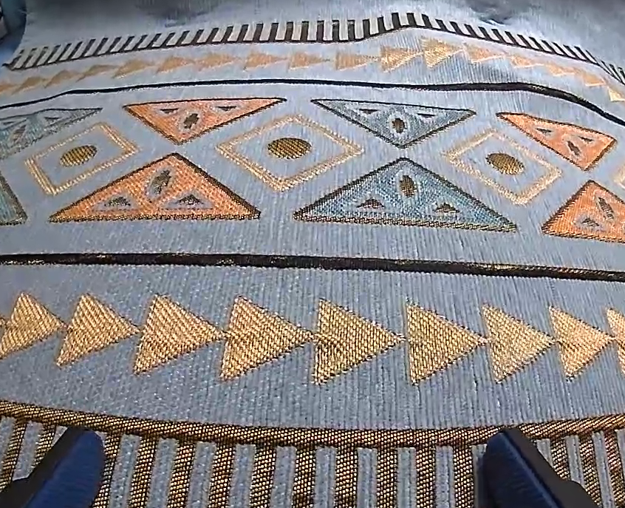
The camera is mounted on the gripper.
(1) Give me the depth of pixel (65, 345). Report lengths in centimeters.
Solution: 12.1 centimeters
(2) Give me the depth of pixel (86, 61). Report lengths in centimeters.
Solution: 25.6 centimeters
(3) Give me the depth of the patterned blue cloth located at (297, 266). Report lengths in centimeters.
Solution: 14.5 centimeters
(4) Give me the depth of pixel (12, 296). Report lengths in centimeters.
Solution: 13.2 centimeters
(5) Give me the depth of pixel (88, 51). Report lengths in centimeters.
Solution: 26.7 centimeters
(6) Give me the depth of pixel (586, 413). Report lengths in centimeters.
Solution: 11.2 centimeters
